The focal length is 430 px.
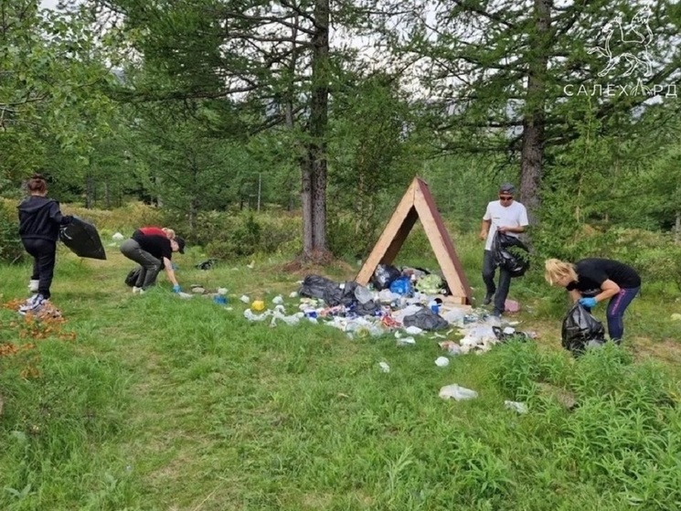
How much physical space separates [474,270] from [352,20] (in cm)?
533

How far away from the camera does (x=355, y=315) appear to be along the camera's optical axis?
555cm

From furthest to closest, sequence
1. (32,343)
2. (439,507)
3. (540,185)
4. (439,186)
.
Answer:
(439,186) > (540,185) > (32,343) > (439,507)

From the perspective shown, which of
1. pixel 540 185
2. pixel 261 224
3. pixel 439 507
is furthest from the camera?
pixel 261 224

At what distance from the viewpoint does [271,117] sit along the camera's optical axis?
27.0 ft

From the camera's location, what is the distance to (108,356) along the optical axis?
3971 mm

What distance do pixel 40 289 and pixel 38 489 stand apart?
12.2 ft

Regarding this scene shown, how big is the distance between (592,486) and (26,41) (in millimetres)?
4718

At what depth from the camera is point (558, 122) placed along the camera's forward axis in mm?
7117

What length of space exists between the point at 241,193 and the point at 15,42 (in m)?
20.7

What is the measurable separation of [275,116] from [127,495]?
715 cm

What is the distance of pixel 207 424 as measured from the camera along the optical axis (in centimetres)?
297

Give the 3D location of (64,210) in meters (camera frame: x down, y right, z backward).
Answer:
(-2.06, -12.70, -19.57)

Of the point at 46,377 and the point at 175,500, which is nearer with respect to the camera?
the point at 175,500

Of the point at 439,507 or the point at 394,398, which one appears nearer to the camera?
the point at 439,507

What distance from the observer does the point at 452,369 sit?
12.6 ft

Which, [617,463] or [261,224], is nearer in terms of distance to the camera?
[617,463]

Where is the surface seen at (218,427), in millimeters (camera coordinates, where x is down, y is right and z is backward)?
(1188, -841, -2942)

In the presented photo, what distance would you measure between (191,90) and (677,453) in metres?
7.74

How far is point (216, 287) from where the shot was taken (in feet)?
22.8

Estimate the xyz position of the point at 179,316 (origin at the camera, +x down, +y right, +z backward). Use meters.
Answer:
(0.70, -1.84, -4.87)

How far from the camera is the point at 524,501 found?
221 cm

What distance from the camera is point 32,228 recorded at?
16.9ft
